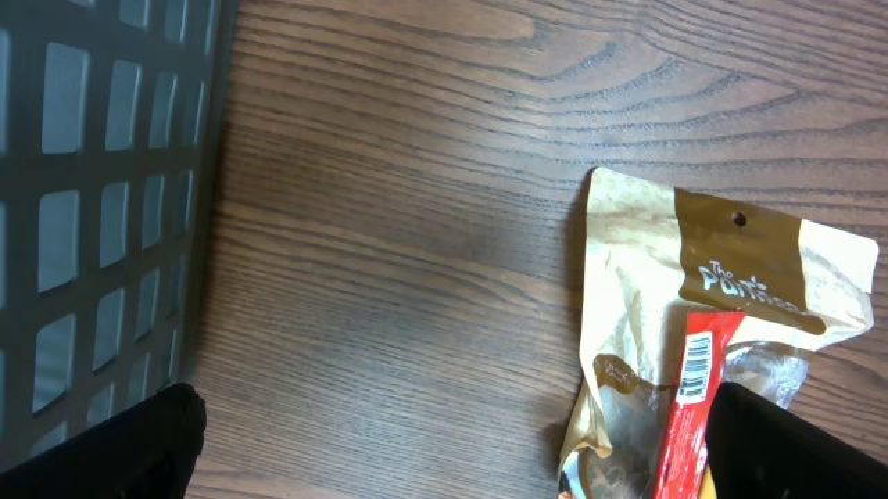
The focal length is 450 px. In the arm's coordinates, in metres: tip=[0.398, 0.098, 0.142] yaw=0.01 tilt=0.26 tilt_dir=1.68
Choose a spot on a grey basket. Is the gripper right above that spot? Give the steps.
Grey basket: at (115, 63)
Where the gripper would land: (452, 258)
Error right in the image ≈ -0.106 m
Error up in the image ≈ 0.081 m
Image right, in the arm's axes = (cos(yaw), sin(yaw)) = (cos(0.01), sin(0.01)) = (1.000, 0.010)
Image up, in the arm's axes = (-sin(yaw), cos(yaw)) = (-0.010, 1.000)
Move = error right × image right + error up × image up = -0.106 × (1.000, 0.010) + 0.081 × (-0.010, 1.000) = (-0.107, 0.080) m
New position = tip + move = (0.398, 0.098) + (-0.107, 0.080) = (0.291, 0.178) m
Distance to move = √((-0.107)² + 0.080²) = 0.134 m
Lined up (within 0.02 m)? 0.134 ≥ 0.02, so no
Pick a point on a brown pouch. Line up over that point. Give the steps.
Brown pouch: at (691, 251)
Where the gripper would land: (452, 258)
Error right in the image ≈ 0.112 m
Error up in the image ≈ 0.011 m
Image right, in the arm's axes = (cos(yaw), sin(yaw)) = (cos(0.01), sin(0.01)) = (1.000, 0.010)
Image up, in the arm's axes = (-sin(yaw), cos(yaw)) = (-0.010, 1.000)
Move = error right × image right + error up × image up = 0.112 × (1.000, 0.010) + 0.011 × (-0.010, 1.000) = (0.112, 0.012) m
New position = tip + move = (0.398, 0.098) + (0.112, 0.012) = (0.510, 0.110) m
Distance to move = √(0.112² + 0.012²) = 0.113 m
Lined up before the move (within 0.02 m)? 0.113 ≥ 0.02, so no
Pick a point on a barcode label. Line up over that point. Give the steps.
Barcode label: at (698, 345)
Where the gripper would land: (452, 258)
Error right in the image ≈ 0.109 m
Error up in the image ≈ -0.027 m
Image right, in the arm's axes = (cos(yaw), sin(yaw)) = (cos(0.01), sin(0.01)) = (1.000, 0.010)
Image up, in the arm's axes = (-sin(yaw), cos(yaw)) = (-0.010, 1.000)
Move = error right × image right + error up × image up = 0.109 × (1.000, 0.010) + (-0.027) × (-0.010, 1.000) = (0.109, -0.026) m
New position = tip + move = (0.398, 0.098) + (0.109, -0.026) = (0.507, 0.072) m
Distance to move = √(0.109² + (-0.026)²) = 0.112 m
Lined up before the move (within 0.02 m)? 0.112 ≥ 0.02, so no
